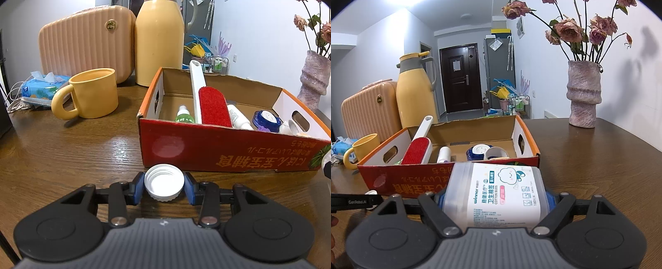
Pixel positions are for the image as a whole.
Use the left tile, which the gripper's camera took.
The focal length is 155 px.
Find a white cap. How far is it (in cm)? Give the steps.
Position in the image: (164, 182)
Edges: (164, 163), (164, 201)
Span in pixels = 201 - 163 = 38 px
Real span ≈ 4.0 cm
Distance = focal length * real span / span in pixels = 155 * 4.0 / 38 = 16.3 cm
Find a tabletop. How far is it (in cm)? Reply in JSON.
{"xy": [72, 148], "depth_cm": 20.8}
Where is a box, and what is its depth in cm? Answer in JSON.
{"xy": [206, 148], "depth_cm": 15.7}
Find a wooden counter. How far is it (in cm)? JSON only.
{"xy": [62, 148], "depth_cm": 20.6}
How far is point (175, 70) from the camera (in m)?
0.322
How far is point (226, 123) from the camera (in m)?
0.207
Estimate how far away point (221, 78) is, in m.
0.323
